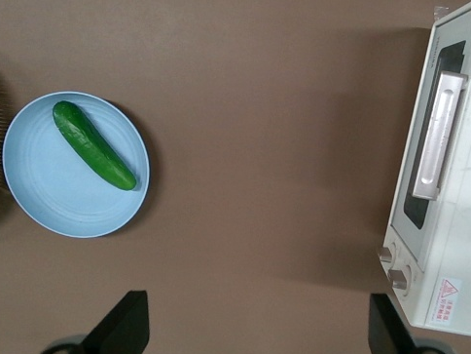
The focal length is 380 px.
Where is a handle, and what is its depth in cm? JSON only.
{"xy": [451, 86], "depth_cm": 37.7}
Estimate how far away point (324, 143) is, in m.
0.58
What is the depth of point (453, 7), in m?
0.54
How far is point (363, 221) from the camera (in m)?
0.60
